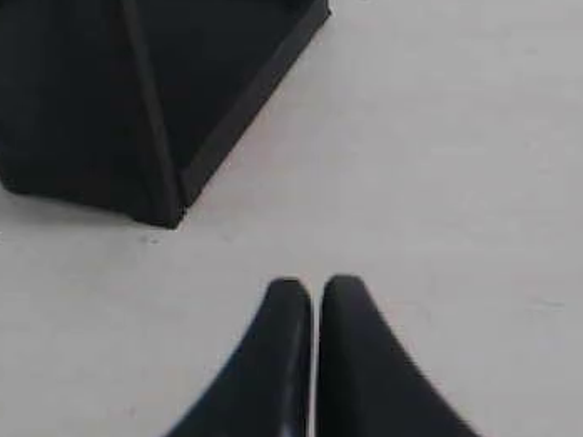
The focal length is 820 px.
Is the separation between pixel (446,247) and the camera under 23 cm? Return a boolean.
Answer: False
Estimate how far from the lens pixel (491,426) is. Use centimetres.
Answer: 30.9 cm
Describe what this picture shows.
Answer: A dark, straight-edged object sits in the upper left on a plain pale surface, with the two dark fingers of a gripper reaching in from the bottom.
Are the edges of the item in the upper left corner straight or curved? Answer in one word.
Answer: Straight
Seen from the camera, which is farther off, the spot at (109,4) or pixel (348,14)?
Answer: Pixel (348,14)
